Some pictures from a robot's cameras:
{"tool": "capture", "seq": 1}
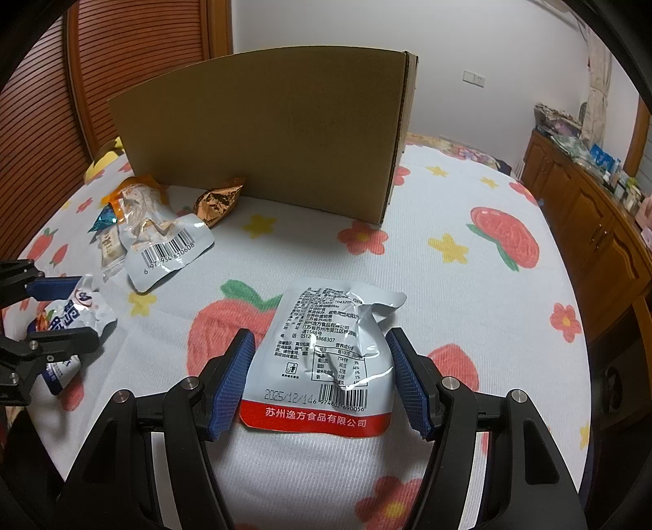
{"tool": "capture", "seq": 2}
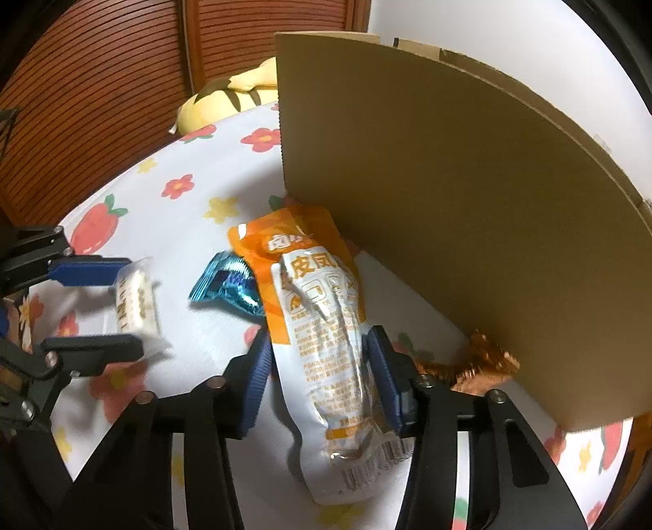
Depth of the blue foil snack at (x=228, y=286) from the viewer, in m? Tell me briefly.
Approximately 0.122 m.
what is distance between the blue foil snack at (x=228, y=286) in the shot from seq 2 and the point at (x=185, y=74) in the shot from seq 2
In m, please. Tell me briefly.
Just about 0.767 m.
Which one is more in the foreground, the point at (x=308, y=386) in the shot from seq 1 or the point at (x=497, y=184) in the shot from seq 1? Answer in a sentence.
The point at (x=308, y=386) in the shot from seq 1 is closest.
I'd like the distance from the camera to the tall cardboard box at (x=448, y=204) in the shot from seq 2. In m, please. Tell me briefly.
Roughly 0.089 m.
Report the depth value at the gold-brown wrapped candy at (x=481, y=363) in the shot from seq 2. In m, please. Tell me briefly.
0.103 m, roughly.
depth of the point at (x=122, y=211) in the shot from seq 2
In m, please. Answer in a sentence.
It's about 0.177 m away.
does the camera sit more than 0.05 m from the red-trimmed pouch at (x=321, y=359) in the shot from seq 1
yes
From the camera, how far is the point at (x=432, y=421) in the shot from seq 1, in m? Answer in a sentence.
That's 0.060 m.
